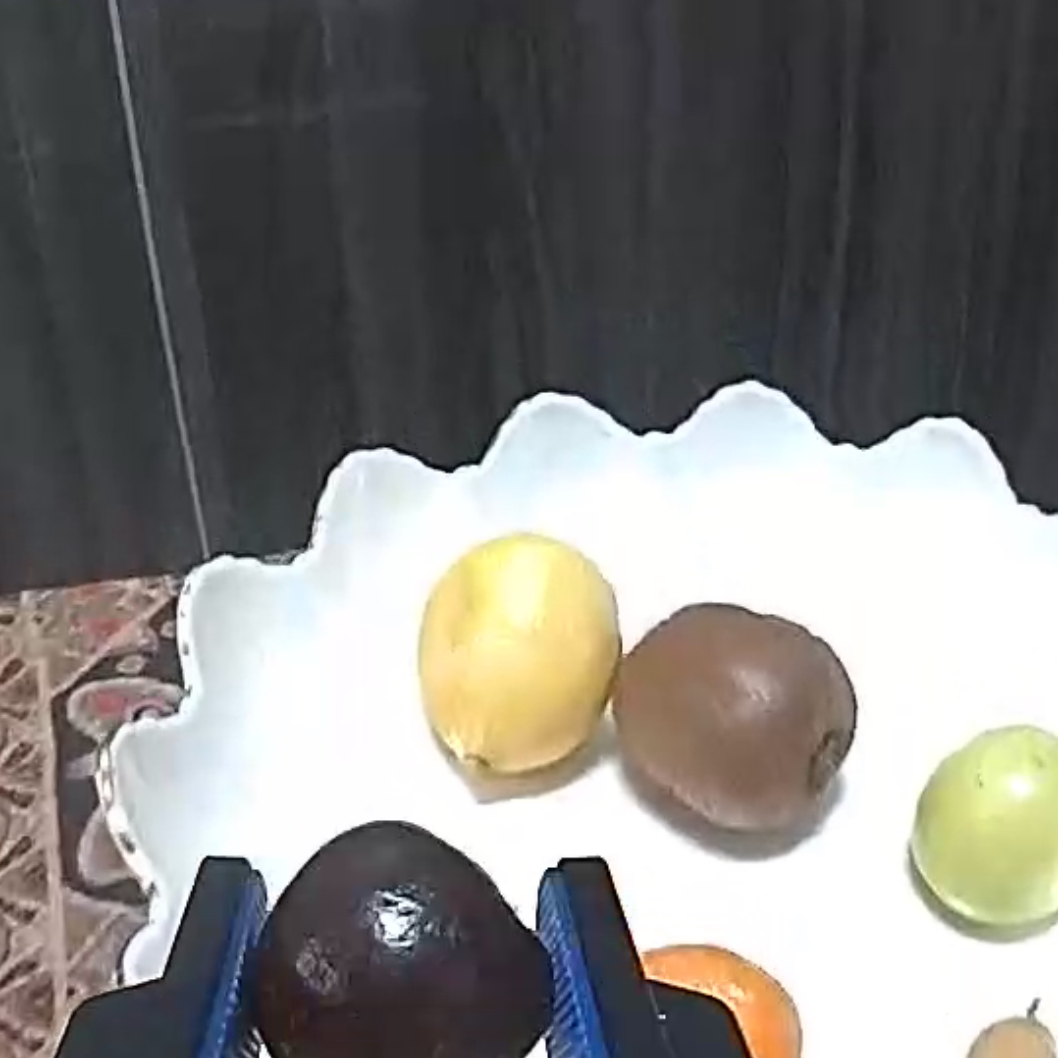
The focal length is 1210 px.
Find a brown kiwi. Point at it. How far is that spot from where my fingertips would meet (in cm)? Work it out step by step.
Where the fingertips would meet: at (397, 900), depth ≈ 13.1 cm
Brown kiwi: at (733, 717), depth ≈ 27.4 cm
Ahead = object depth − fingertip depth = 27.4 − 13.1 = 14.3 cm
Right of the fingertips ≈ 7.8 cm
Down from the fingertips ≈ -0.4 cm
Straight-line distance = √(ahead² + right² + down²) = √(14.3² + 7.8² + (-0.4)²) = 16.3 cm
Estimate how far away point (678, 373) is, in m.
0.781
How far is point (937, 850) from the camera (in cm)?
25.9
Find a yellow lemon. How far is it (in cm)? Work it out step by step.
Pixel: (515, 652)
Edge pixels: (519, 534), (519, 780)
Span in the image = 780 − 534 = 246 px
True span ≈ 6.2 cm
Depth = focal length × true span ÷ span in the image = 1210 × 6.2 ÷ 246 = 30.5 cm
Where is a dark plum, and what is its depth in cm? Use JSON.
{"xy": [403, 990], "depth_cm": 10.0}
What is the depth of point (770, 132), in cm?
69.1
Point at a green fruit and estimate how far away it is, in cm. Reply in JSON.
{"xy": [1002, 829], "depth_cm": 24.8}
